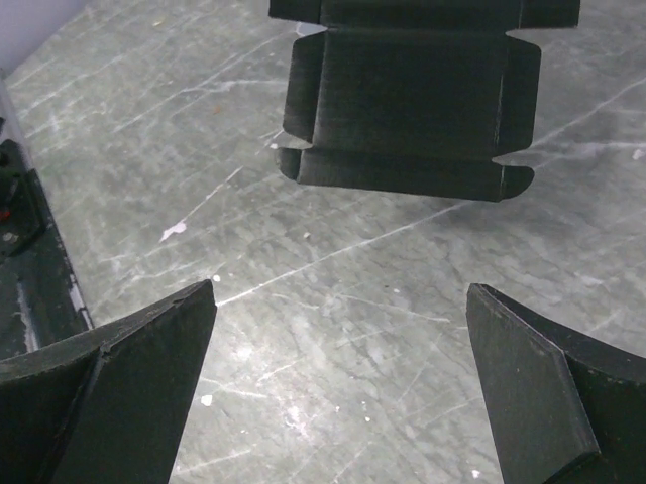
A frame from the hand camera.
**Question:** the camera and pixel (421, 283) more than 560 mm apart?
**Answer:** no

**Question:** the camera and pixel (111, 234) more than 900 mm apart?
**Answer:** no

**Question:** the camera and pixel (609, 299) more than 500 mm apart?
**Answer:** no

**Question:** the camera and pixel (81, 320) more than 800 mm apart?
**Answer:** no

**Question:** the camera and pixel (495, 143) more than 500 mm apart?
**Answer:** no

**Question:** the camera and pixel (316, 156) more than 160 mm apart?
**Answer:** yes

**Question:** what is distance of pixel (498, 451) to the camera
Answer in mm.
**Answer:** 115 mm

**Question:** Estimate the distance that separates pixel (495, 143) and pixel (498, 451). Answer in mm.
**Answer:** 191 mm

